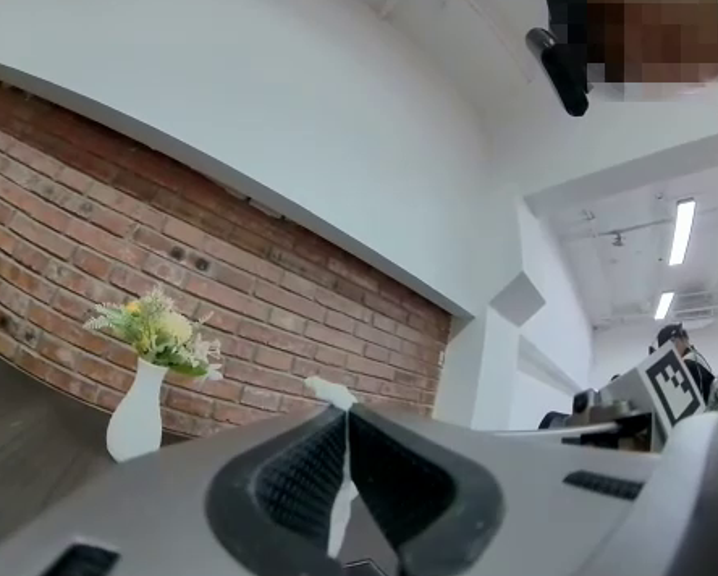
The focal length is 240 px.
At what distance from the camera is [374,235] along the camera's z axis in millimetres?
763

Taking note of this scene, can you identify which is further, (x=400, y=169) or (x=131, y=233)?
(x=400, y=169)

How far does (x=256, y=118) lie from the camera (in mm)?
573

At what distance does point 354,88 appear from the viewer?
0.82 metres

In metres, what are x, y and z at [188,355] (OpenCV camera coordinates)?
(-0.285, 0.114, 0.348)

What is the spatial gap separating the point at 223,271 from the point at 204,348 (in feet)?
0.84

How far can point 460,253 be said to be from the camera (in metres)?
1.05

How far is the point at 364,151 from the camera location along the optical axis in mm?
792

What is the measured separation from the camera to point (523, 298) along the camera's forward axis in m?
1.07

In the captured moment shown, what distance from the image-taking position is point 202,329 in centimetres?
55.6

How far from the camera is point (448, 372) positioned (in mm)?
1060

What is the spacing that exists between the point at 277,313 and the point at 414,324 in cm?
58.6

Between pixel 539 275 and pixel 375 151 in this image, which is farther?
pixel 539 275

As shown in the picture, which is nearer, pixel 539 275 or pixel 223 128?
pixel 223 128

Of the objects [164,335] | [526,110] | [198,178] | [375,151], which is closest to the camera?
[164,335]

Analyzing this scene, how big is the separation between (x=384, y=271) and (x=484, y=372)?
62.5cm

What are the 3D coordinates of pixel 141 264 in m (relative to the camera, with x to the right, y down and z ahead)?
(-0.543, -0.060, 0.480)

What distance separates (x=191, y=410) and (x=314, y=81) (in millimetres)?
1108

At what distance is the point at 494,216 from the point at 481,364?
2.460 ft

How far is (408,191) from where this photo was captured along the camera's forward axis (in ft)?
2.94

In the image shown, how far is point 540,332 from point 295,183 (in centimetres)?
189.7

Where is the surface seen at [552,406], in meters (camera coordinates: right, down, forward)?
(2.261, 1.366, 2.278)

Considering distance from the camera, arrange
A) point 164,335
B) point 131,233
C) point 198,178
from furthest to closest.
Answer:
point 198,178 → point 131,233 → point 164,335
